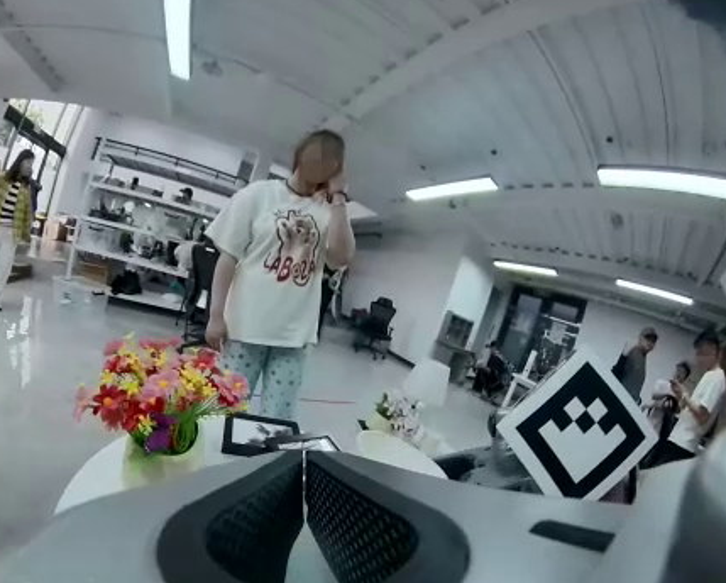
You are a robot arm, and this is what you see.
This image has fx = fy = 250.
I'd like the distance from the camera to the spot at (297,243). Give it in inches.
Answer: 34.1 in.
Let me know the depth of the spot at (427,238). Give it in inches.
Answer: 205.5 in.
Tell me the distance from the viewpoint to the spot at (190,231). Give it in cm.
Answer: 262.6 cm.
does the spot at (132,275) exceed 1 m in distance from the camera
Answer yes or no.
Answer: Yes.
